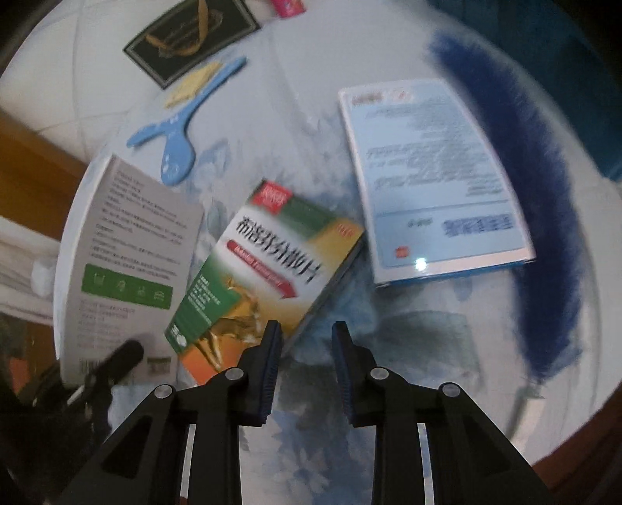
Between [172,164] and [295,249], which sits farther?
[172,164]

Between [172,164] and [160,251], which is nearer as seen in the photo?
[160,251]

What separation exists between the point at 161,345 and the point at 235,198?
0.143 metres

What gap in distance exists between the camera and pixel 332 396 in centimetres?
13.6

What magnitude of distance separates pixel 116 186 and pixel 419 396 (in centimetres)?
19.5

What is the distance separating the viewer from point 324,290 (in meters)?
0.129

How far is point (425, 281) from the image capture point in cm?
13.6

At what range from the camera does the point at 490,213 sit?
0.115m

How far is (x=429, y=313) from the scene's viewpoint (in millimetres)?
131

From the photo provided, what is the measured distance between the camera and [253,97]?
255 millimetres

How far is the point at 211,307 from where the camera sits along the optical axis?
143 mm

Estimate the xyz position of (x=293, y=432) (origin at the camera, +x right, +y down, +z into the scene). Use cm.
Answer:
(-1.0, 11.7, 13.7)

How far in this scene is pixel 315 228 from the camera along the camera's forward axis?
136 millimetres

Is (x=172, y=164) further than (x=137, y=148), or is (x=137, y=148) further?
(x=137, y=148)

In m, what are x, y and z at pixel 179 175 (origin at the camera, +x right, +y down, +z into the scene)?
(-0.154, -0.106, 0.248)

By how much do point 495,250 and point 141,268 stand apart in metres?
0.231

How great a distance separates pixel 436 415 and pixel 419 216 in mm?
108

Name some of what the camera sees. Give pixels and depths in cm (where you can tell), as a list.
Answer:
- light blue box (432, 179): 13.3 cm
- dark blue feather (524, 186)
